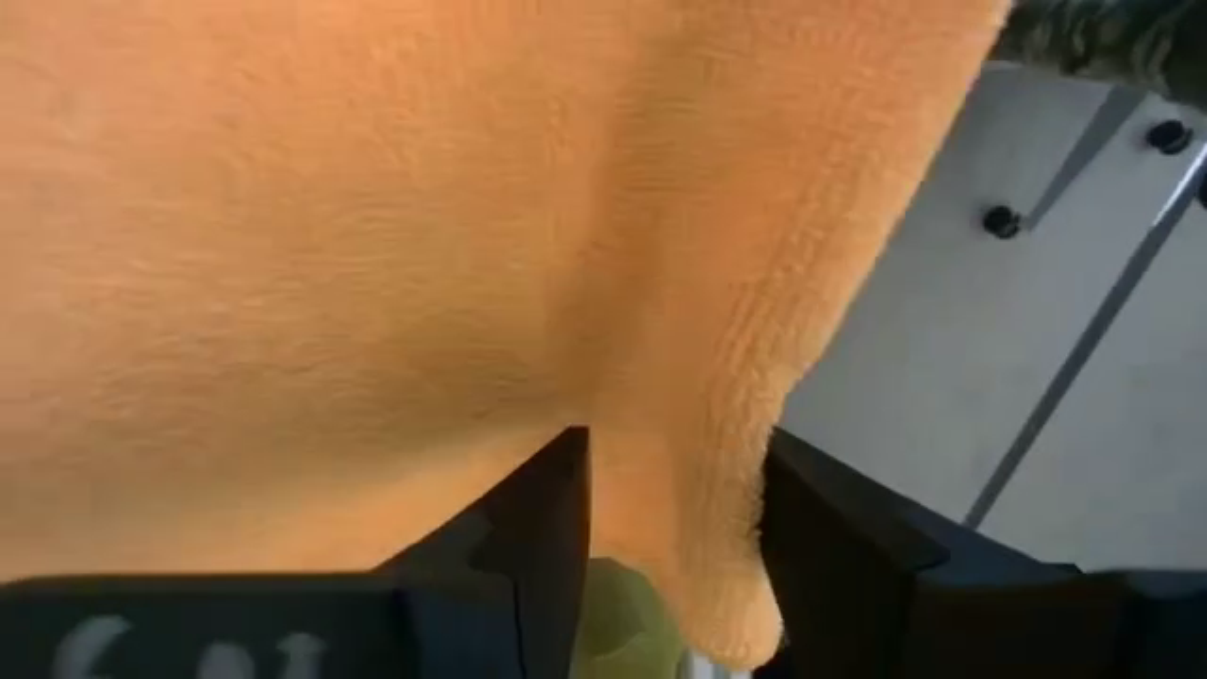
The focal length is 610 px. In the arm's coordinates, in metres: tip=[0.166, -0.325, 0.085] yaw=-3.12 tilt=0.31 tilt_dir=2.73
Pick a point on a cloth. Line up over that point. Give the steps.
Cloth: pixel (683, 510)
Spot straight below the gripper: (665, 452)
Gap right in the picture ~ 0.001 m
Gap up in the picture ~ -0.008 m
Picture right, in the arm's axes = (cos(yaw), sin(yaw)) = (cos(-3.12), sin(-3.12)) = (-1.000, -0.022)
Picture up, in the arm's axes = (-sin(yaw), cos(yaw)) = (0.022, -1.000)
Move = gap right * picture right + gap up * picture up = 0.001 * (-1.000, -0.022) + (-0.008) * (0.022, -1.000) = (-0.001, 0.008) m
New position = tip + move = (0.166, -0.325) + (-0.001, 0.008) = (0.165, -0.317) m
Length of the move = sqrt((-0.001)**2 + 0.008**2) = 0.008 m
Lined up before moving (within 0.02 m)? 0.008 < 0.02, so yes
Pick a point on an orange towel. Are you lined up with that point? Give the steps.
Orange towel: pixel (380, 248)
Spot straight below the gripper: (665, 452)
Gap right in the picture ~ -0.045 m
Gap up in the picture ~ 0.030 m
Picture right, in the arm's axes = (cos(yaw), sin(yaw)) = (cos(-3.12), sin(-3.12)) = (-1.000, -0.022)
Picture up, in the arm's axes = (-sin(yaw), cos(yaw)) = (0.022, -1.000)
Move = gap right * picture right + gap up * picture up = -0.045 * (-1.000, -0.022) + 0.030 * (0.022, -1.000) = (0.046, -0.029) m
New position = tip + move = (0.166, -0.325) + (0.046, -0.029) = (0.212, -0.354) m
Length of the move = sqrt(0.046**2 + (-0.029)**2) = 0.054 m
Lined up (within 0.02 m)? 0.054 >= 0.02, so no
